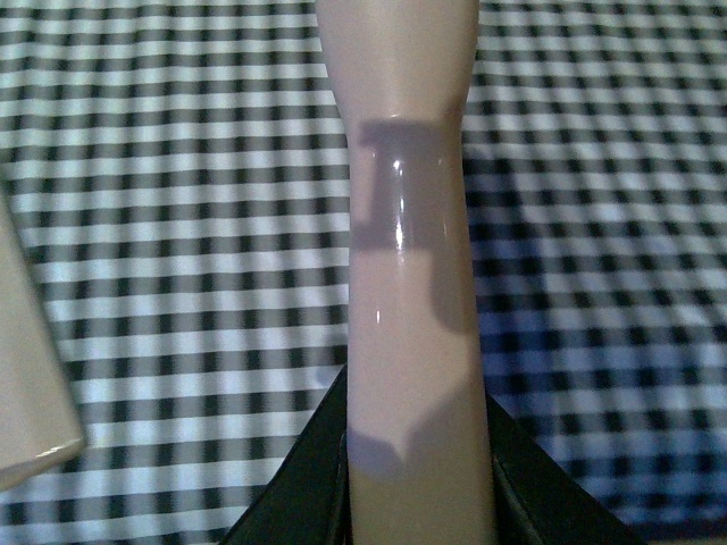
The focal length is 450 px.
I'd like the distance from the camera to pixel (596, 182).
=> 10.1 inches.
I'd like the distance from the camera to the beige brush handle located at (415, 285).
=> 3.0 inches.
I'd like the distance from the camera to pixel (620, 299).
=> 9.2 inches.
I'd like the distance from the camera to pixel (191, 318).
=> 8.8 inches.
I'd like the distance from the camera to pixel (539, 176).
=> 10.1 inches.
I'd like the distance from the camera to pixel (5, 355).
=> 8.2 inches.
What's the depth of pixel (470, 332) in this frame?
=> 3.0 inches.
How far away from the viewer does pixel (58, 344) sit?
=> 8.5 inches.
